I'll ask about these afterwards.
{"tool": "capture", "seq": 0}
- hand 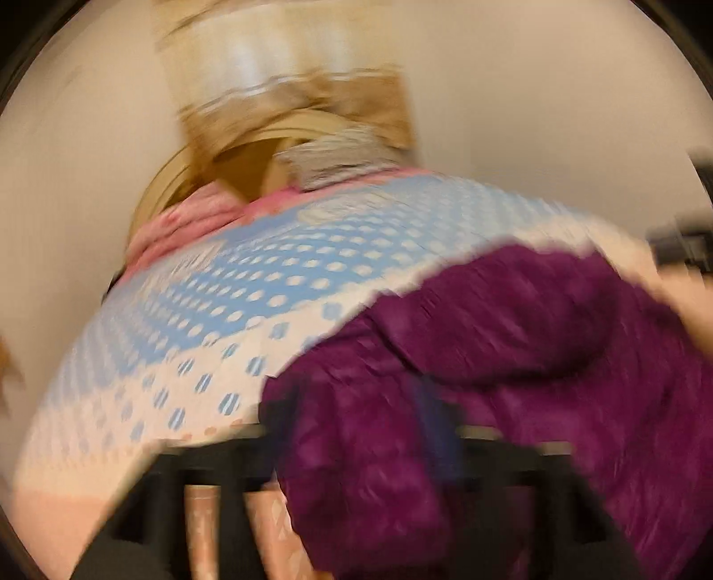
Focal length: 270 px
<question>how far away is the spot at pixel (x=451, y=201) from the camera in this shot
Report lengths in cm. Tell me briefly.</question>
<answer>I'd say 67.4 cm.</answer>
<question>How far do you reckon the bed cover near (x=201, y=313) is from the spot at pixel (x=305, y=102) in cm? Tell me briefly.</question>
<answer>That's roughly 138.8 cm.</answer>
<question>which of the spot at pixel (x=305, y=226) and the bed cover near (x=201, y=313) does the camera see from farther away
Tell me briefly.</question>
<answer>It would be the spot at pixel (x=305, y=226).</answer>
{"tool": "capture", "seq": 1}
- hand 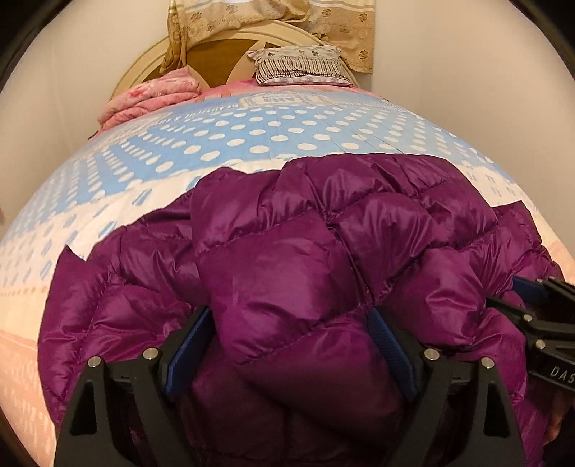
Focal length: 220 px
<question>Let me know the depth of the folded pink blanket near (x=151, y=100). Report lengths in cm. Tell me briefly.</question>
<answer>Depth: 72.6 cm.</answer>
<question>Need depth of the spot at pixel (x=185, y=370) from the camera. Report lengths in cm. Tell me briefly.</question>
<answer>Depth: 6.5 cm.</answer>
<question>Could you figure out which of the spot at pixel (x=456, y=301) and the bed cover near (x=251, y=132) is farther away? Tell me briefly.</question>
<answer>The bed cover near (x=251, y=132).</answer>
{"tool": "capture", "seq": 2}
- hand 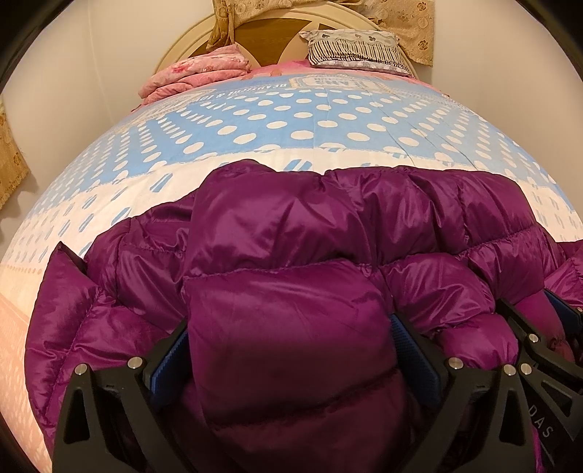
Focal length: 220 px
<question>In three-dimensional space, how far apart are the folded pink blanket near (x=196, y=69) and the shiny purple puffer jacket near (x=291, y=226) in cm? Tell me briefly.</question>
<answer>Best guess: 113.0 cm.</answer>
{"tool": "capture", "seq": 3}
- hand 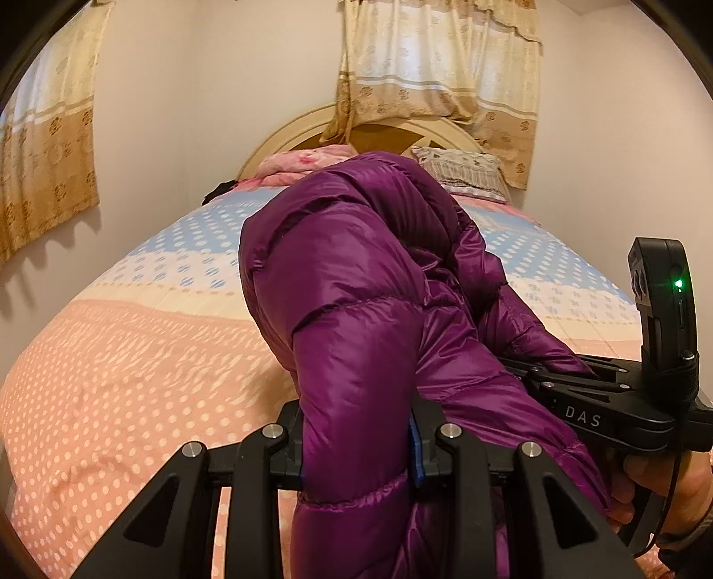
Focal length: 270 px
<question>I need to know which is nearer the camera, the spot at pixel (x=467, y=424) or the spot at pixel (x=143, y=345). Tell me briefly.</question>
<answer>Pretty sure it's the spot at pixel (x=467, y=424).</answer>
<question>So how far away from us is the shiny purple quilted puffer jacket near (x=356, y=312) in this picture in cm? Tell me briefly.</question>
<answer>Somewhere near 8.6 cm.</answer>
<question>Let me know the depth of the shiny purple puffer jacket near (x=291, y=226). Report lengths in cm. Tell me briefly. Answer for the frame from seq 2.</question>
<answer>It's about 7.9 cm away.</answer>
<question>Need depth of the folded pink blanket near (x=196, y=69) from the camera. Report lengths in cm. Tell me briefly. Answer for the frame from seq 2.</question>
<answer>Roughly 70.9 cm from the viewpoint.</answer>
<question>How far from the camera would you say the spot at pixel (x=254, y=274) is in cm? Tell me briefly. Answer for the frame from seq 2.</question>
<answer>That's 7.5 cm.</answer>
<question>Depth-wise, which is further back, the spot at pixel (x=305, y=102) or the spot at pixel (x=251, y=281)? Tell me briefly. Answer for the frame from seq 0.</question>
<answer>My answer is the spot at pixel (x=305, y=102).</answer>
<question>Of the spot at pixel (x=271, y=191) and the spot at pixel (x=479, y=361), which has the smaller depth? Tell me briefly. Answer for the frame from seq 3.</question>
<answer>Should be the spot at pixel (x=479, y=361).</answer>
